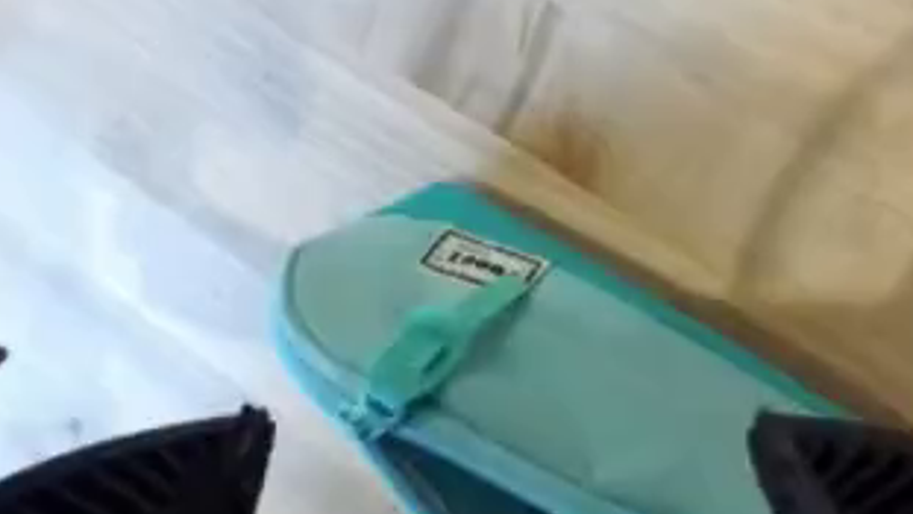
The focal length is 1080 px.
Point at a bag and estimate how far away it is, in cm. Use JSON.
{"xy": [550, 406], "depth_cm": 27.5}
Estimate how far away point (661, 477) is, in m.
0.259
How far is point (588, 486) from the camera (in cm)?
25.5
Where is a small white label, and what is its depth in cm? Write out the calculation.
Location: (465, 257)
Endpoints: (433, 246), (536, 281)
Span in pixels = √((536 - 433)² + (281 - 246)²) = 109 px
Physical span ≈ 3.3 cm
Distance = focal length × physical span / span in pixels = 1080 × 3.3 / 109 = 32.7 cm
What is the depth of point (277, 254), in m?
0.394
